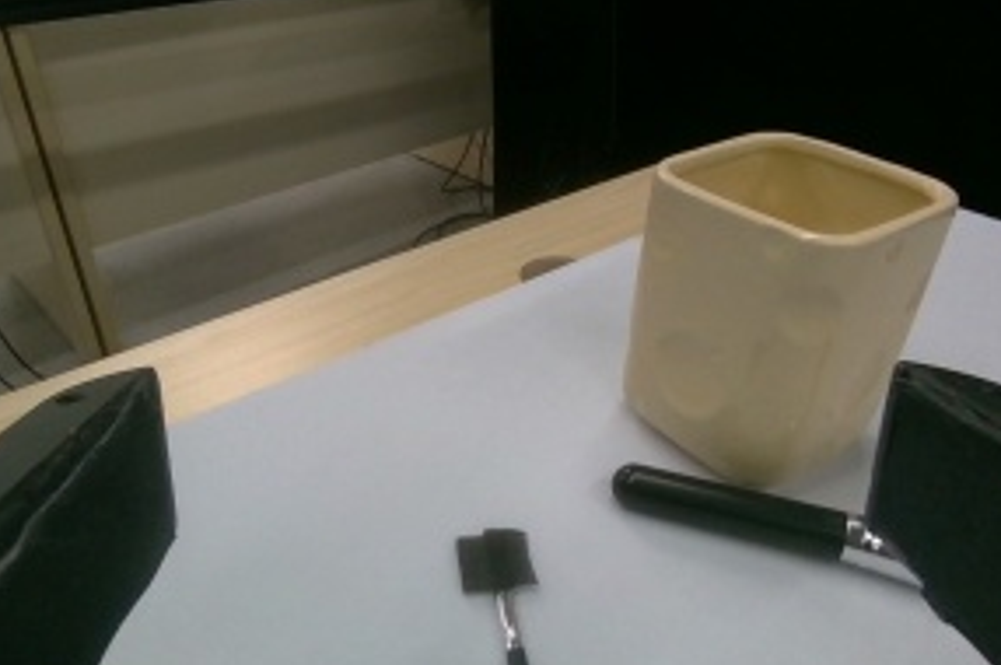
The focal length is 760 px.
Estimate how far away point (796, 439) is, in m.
0.271
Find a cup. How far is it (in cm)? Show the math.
Position in the image: (785, 365)
Opposite edges: (642, 266), (901, 352)
Size in pixels = sqrt((901 - 642)**2 + (352 - 266)**2) = 273 px
Physical size ~ 9.8 cm
Distance from the camera = focal length * physical size / size in pixels = 760 * 9.8 / 273 = 27.3 cm
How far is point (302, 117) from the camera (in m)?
1.521
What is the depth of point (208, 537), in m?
0.272
